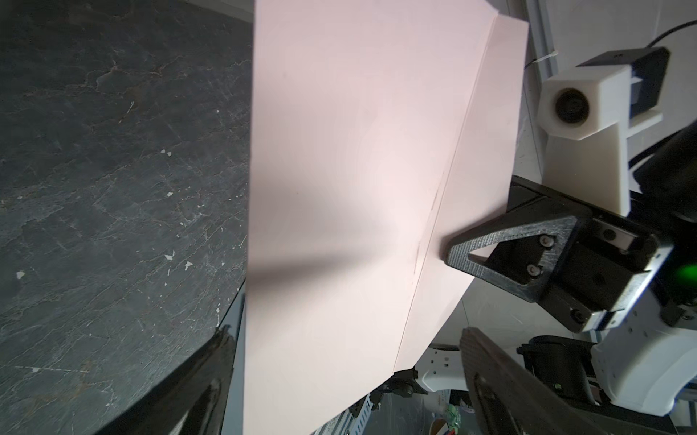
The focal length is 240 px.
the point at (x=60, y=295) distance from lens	0.229 m.
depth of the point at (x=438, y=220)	0.143 m.
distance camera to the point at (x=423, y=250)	0.148 m.
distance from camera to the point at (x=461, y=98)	0.115 m.
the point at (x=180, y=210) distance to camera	0.325 m.
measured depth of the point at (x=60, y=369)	0.221 m.
